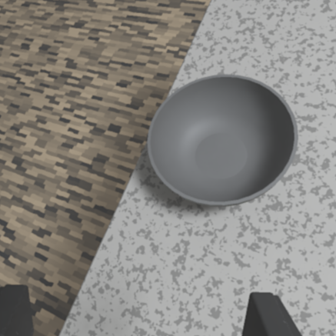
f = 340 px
Prompt: How far away from the viewer does the bowl seen at (222, 140) sit in centimetres? Digits only.
Response: 37.0

Prompt: How far back from the lens is the spot at (54, 119) in centimetres? Digits only.
Response: 149.3

Prompt: Which lies at the greater depth: the spot at (315, 86) or the spot at (165, 181)?
Response: spot at (315, 86)

Prompt: What's the distance to the spot at (79, 196) from the camera position in centimetres? Digits only.
Response: 131.6

Prompt: From the viewpoint of this shot, is the spot at (307, 101) under 70cm away? Yes or no?
Response: Yes

